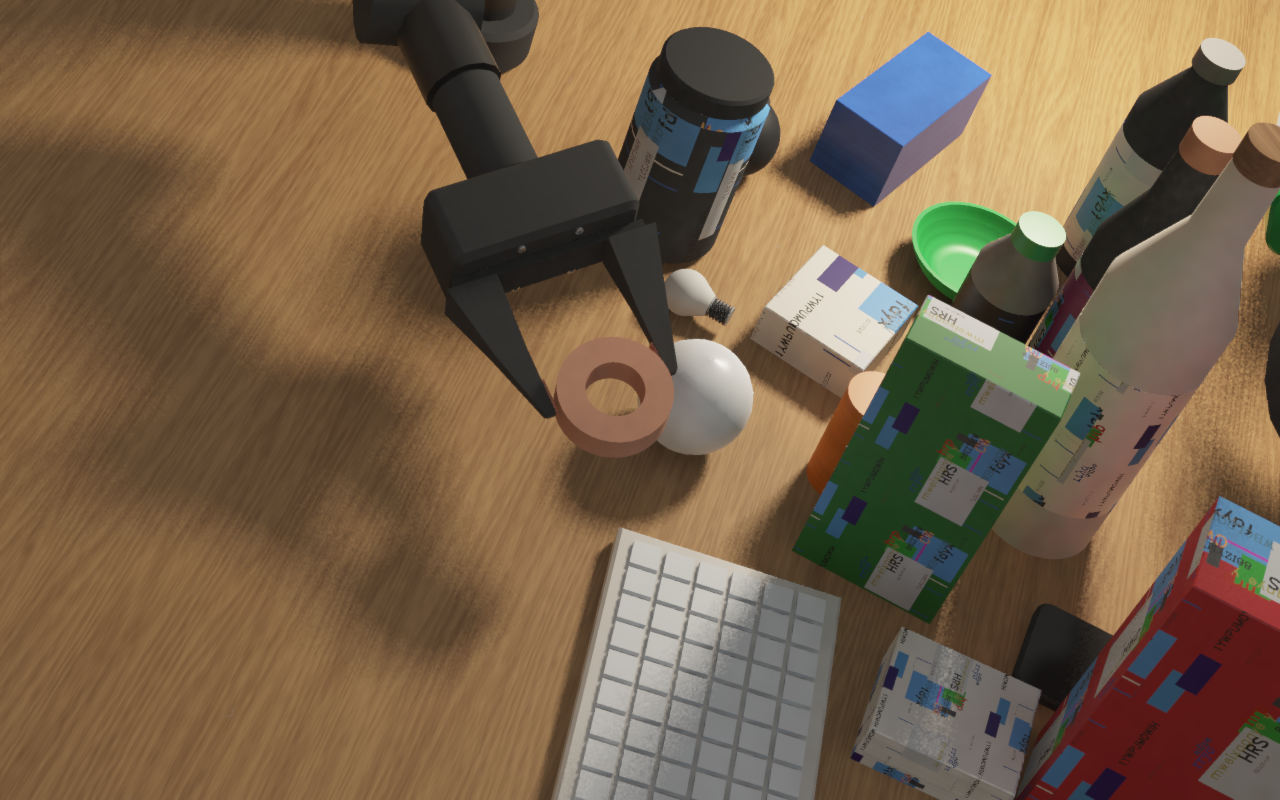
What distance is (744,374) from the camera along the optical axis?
1.171 meters

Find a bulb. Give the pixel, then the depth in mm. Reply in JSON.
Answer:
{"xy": [695, 297], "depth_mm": 1254}

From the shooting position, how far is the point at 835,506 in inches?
44.69

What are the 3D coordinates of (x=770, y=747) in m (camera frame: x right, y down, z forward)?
(0.067, 0.179, 1.062)

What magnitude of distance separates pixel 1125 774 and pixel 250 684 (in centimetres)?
43.8

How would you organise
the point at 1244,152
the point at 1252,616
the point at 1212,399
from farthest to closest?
1. the point at 1212,399
2. the point at 1244,152
3. the point at 1252,616

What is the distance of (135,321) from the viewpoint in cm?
115.3

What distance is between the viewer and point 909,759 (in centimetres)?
107.2

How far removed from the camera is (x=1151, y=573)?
48.70 inches

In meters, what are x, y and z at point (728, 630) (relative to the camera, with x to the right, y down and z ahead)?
(0.047, 0.123, 1.101)

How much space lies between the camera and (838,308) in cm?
127.1

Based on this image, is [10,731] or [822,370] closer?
[10,731]

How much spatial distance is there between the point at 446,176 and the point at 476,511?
0.266 meters

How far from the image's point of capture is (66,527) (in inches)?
41.40

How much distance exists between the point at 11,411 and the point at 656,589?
355 millimetres

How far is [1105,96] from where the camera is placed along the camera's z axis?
1.552 metres

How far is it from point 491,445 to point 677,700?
0.193 meters

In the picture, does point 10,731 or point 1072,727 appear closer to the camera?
point 10,731
